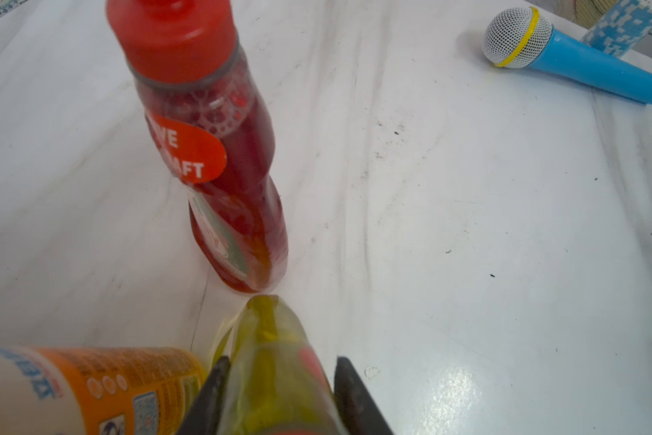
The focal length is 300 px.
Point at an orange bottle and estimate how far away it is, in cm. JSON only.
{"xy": [170, 19], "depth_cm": 6.3}
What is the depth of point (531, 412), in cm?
20.4
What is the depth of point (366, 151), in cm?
27.9
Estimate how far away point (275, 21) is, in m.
0.344
